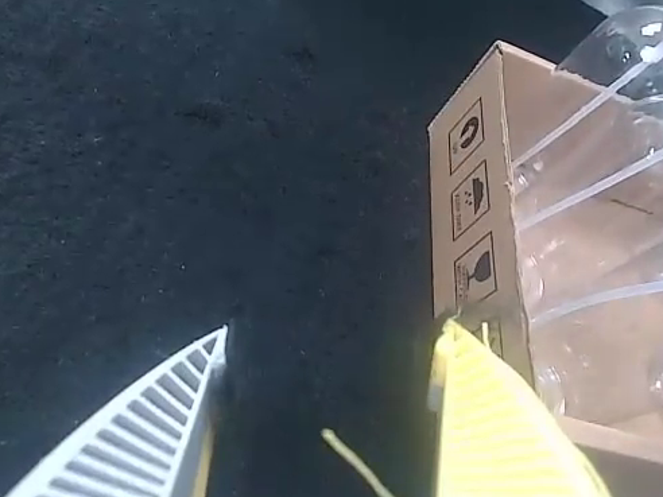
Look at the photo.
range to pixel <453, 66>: 321 millimeters
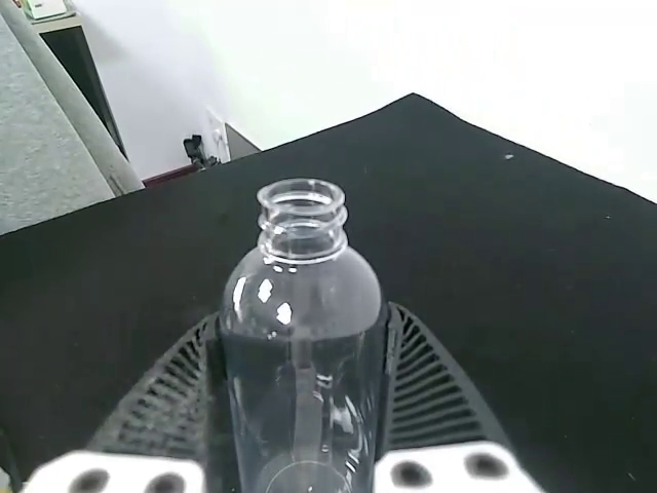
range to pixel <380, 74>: 583 millimeters
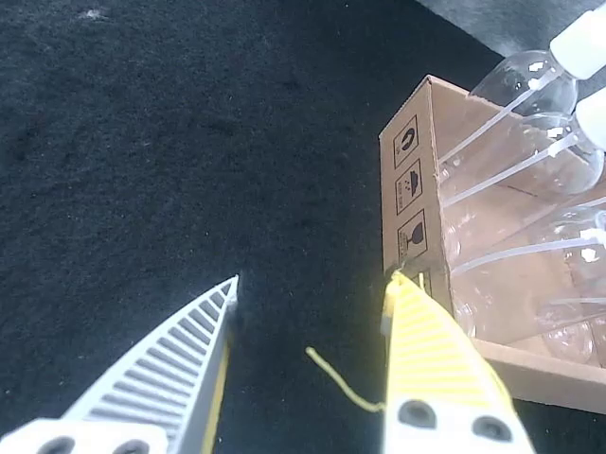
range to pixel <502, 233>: 275 millimeters
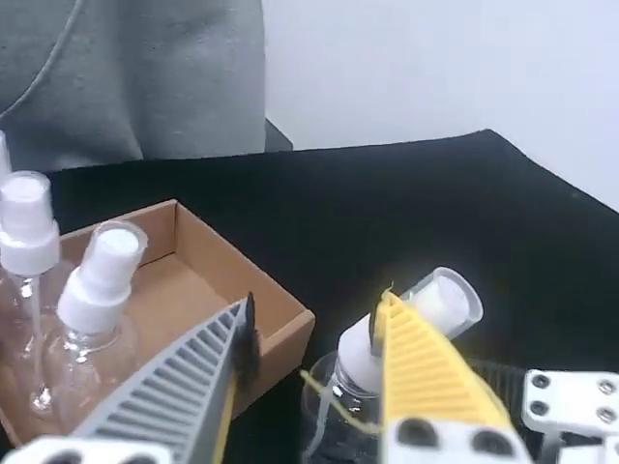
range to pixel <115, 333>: 183 millimeters
